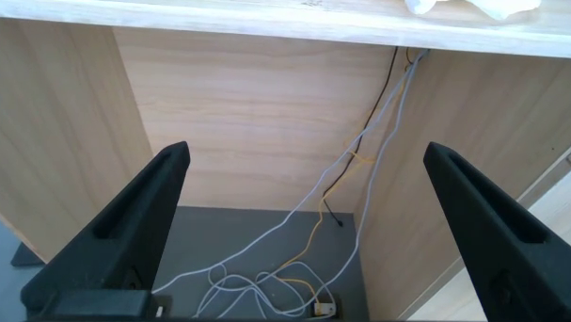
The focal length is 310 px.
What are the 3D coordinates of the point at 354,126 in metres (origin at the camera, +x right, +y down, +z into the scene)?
(0.205, -0.101, 0.948)

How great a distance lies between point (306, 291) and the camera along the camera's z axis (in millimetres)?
1042

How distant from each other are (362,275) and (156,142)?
0.814 metres

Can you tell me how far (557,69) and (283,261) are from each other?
90.9cm

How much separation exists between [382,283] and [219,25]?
89.1 cm

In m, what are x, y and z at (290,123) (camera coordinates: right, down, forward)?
(0.015, -0.108, 0.943)

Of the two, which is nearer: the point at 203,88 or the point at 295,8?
the point at 295,8

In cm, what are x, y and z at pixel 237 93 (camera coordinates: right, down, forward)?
(-13.0, -18.3, 87.3)

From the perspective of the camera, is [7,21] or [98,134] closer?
[7,21]

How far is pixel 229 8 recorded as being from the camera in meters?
0.237

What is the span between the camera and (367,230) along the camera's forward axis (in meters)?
1.068

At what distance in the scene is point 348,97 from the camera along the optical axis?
875 mm

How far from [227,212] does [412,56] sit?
2.716 ft

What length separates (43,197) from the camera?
0.559 metres

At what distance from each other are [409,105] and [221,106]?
1.661ft

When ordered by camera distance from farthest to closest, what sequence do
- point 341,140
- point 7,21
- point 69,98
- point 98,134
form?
point 341,140, point 98,134, point 69,98, point 7,21

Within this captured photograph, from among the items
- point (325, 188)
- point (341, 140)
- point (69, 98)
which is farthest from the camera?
point (325, 188)

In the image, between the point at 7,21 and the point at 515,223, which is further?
the point at 7,21

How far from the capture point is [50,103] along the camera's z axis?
567mm

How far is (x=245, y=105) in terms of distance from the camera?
0.901 m

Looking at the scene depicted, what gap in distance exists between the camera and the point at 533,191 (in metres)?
0.425

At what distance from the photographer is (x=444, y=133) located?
65.0 centimetres

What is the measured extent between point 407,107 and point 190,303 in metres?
0.872
